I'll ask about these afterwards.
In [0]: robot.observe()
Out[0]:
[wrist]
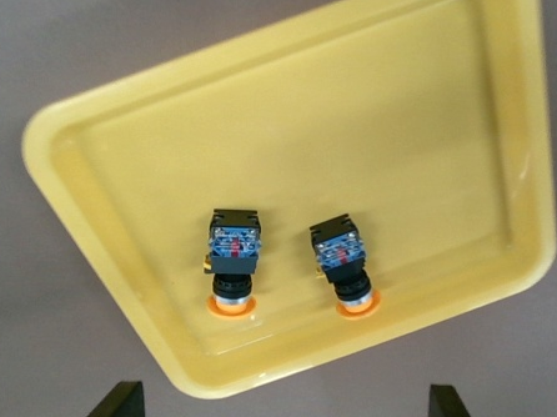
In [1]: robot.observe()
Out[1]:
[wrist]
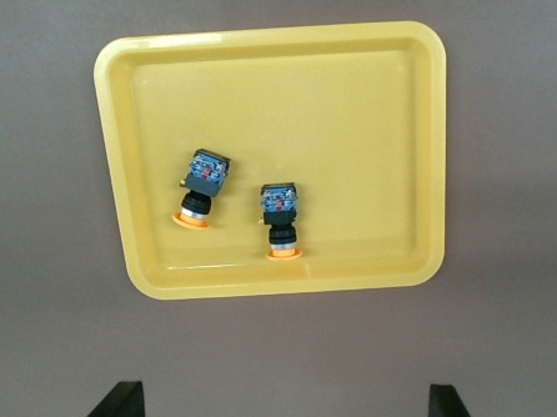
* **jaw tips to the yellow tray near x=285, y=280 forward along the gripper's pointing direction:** 34.7 centimetres
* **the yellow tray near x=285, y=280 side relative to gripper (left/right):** Left
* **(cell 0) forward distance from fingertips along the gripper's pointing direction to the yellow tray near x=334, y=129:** 19.3 centimetres
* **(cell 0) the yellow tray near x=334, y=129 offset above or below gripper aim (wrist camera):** Up 10.2 centimetres
